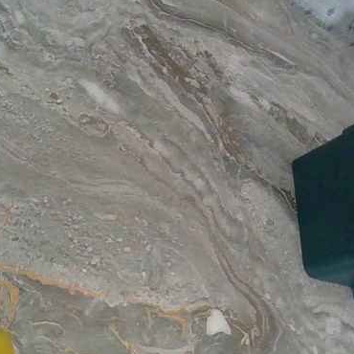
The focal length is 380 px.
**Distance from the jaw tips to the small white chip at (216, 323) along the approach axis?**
approx. 13.2 centimeters

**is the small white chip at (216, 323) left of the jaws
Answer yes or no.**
no

